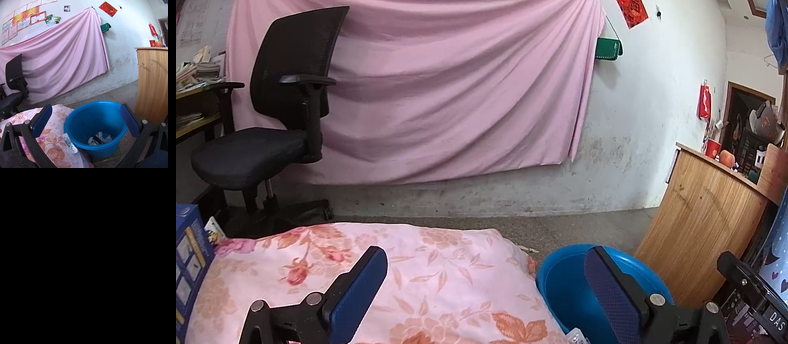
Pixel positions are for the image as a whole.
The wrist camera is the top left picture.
(1) Can you tell how far the small white tube at pixel column 69, row 145 is from the camera?
Solution: About 201 mm
(2) Quick one: depth of the blue bucket at pixel column 73, row 124?
Solution: About 345 mm
(3) The blue bucket at pixel column 73, row 124 to the small white tube at pixel column 69, row 145, how far?
Solution: About 144 mm
(4) What's the distance between the spot at pixel column 81, row 125 and the spot at pixel column 47, row 92?
Solution: About 882 mm
(5) How far off is the spot at pixel column 130, row 36 from whoever took this picture?
Solution: About 1224 mm
(6) Which of the spot at pixel column 25, row 128 and the spot at pixel column 118, row 128 is the camera farther from?
Solution: The spot at pixel column 118, row 128
(7) Please tell me the depth of the spot at pixel column 47, row 92 as seen from the camera.
Solution: About 1090 mm
(8) i need the depth for the spot at pixel column 81, row 125
Solution: About 387 mm
